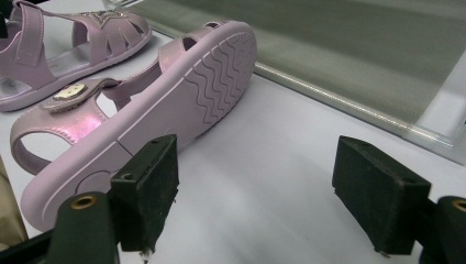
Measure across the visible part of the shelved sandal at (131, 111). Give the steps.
Physical size: about 15.8 cm
Endpoints: (33, 173), (254, 35)
Size in pixels = sqrt((254 - 33)^2 + (173 - 35)^2) = 261 px
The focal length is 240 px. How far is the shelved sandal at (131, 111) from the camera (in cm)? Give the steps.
Distance from the camera = focal length * physical size / size in pixels = 240 * 15.8 / 261 = 14.5 cm
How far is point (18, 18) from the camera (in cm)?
22.8
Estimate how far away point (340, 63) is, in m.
0.221
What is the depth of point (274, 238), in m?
0.127
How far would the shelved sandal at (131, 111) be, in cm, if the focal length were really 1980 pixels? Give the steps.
Distance from the camera = focal length * physical size / size in pixels = 1980 * 15.8 / 261 = 119.9 cm
